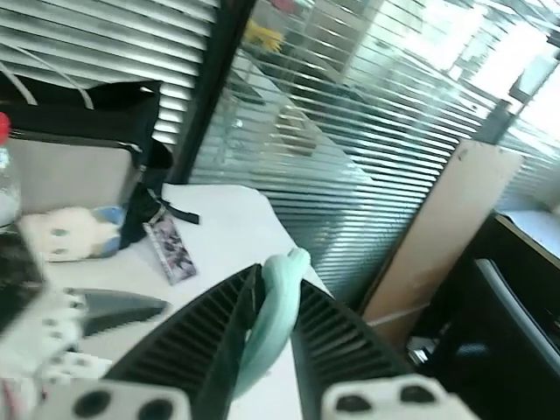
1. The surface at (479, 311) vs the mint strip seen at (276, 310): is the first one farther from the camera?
yes
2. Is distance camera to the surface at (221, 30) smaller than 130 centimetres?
yes
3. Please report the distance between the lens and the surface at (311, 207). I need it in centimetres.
I'd estimate 102.2 centimetres.
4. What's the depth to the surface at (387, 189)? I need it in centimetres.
It's roughly 110.2 centimetres from the lens.
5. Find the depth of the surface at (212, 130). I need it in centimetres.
About 74.8 centimetres.
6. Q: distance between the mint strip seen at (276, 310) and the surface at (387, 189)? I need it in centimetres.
It's about 102.9 centimetres.
